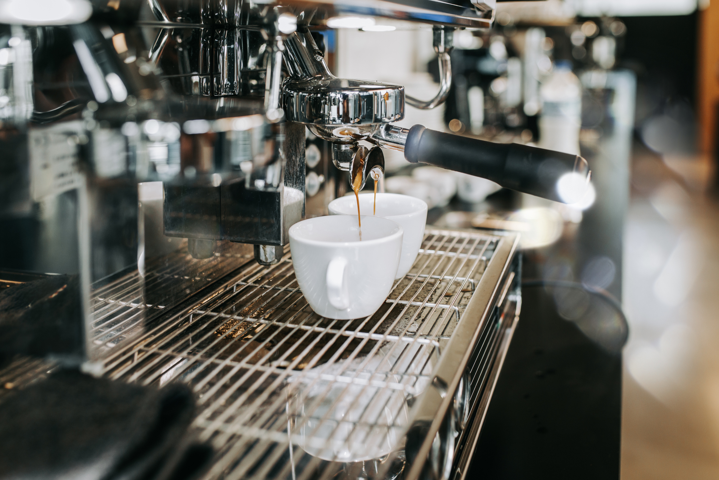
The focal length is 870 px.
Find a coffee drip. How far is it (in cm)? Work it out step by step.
Location: (364, 171)
Edges: (359, 239), (370, 149)
Size in the image = sqrt((370 - 359)**2 + (239 - 149)**2) = 91 px
True size ~ 6.5 cm
Depth = focal length * true size / size in the image = 870 * 6.5 / 91 = 62.1 cm
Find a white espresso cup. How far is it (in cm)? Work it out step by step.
Location: (346, 263)
Edges: (293, 263), (399, 262)
Size in the image = sqrt((399 - 293)**2 + (263 - 262)**2) = 106 px
True size ~ 7.3 cm
Depth = focal length * true size / size in the image = 870 * 7.3 / 106 = 59.9 cm
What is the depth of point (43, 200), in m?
0.51
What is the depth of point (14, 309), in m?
0.53
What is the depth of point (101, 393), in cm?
49.9
